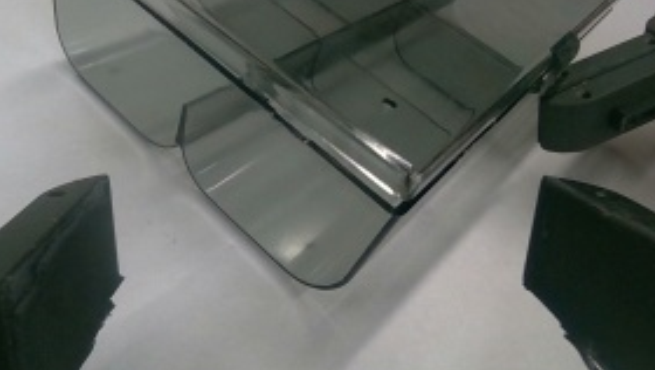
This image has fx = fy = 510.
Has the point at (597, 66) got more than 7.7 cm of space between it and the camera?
yes
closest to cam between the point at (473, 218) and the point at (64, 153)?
When the point at (473, 218) and the point at (64, 153) are compared by distance to the camera, the closer is the point at (64, 153).
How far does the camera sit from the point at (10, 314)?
In camera coordinates, the point at (10, 314) has a depth of 5.9 cm.
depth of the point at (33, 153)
The point at (33, 153) is at a depth of 13.7 cm.
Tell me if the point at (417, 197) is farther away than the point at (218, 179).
no
